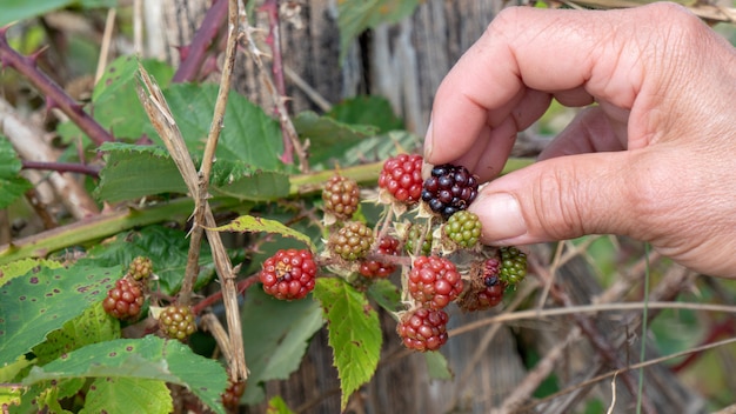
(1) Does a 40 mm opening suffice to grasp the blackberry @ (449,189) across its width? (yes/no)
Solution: Yes.
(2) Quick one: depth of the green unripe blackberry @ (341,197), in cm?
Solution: 37.7 cm.
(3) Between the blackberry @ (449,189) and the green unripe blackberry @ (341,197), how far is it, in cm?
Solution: 3.7 cm.
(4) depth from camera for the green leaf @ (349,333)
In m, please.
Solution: 0.382 m.
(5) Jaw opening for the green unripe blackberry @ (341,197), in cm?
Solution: 1.2 cm.
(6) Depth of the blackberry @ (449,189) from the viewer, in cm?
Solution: 36.3 cm.
